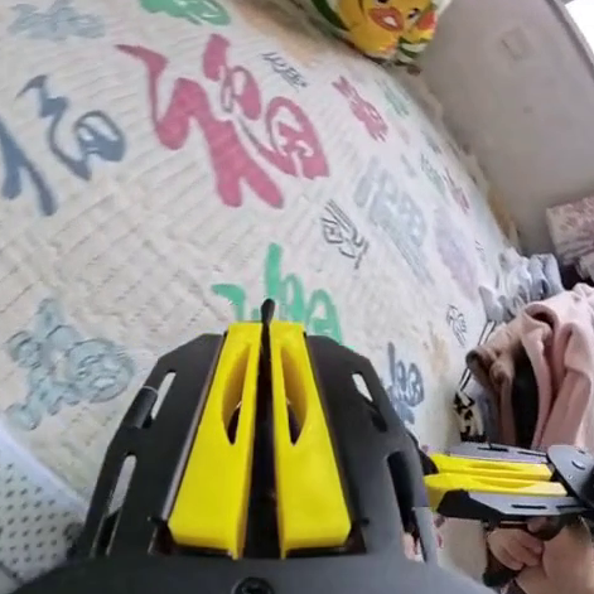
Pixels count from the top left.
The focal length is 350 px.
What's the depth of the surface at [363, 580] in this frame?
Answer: ~4.6 cm.
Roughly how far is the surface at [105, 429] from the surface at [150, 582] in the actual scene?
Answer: ~10.5 cm.
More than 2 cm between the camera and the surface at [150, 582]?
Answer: Yes.
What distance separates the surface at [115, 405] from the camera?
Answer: ~13.6 cm.
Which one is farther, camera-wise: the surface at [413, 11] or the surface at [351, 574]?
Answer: The surface at [413, 11].
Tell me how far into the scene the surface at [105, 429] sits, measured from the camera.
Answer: ~12.9 cm.
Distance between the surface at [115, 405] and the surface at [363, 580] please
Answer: ~12.7 cm.
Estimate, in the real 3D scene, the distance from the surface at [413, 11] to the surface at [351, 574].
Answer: ~68.0 cm.
